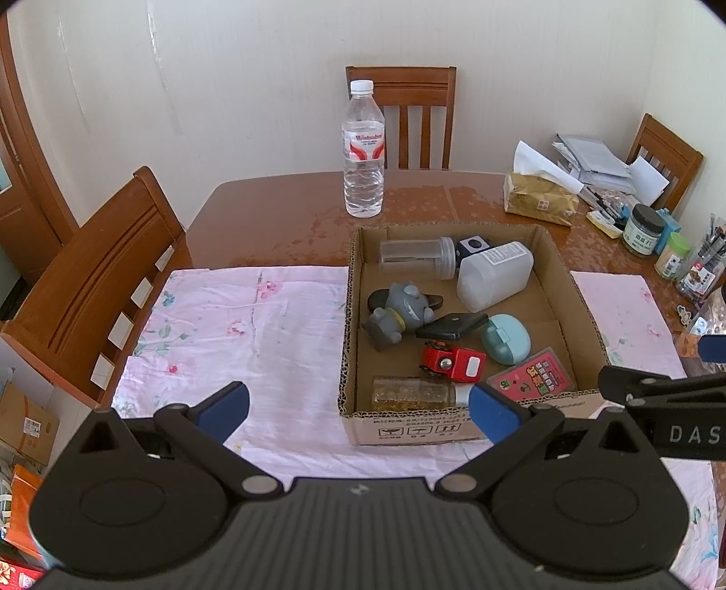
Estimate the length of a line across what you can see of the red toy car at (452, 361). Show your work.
Actual span: about 2.8 cm
Opposite edges: (449, 378), (456, 347)
Apparent span = sqrt((456 - 449)^2 + (378 - 347)^2) = 32 px
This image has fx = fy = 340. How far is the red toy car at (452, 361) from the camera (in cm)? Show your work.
Depth = focal length * actual span / apparent span = 340 * 2.8 / 32 = 29.7 cm
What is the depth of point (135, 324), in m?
0.414
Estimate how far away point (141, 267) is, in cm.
50.2
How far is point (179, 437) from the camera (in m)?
0.073
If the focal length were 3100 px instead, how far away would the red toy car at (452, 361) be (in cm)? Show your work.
Depth = focal length * actual span / apparent span = 3100 * 2.8 / 32 = 271.2 cm
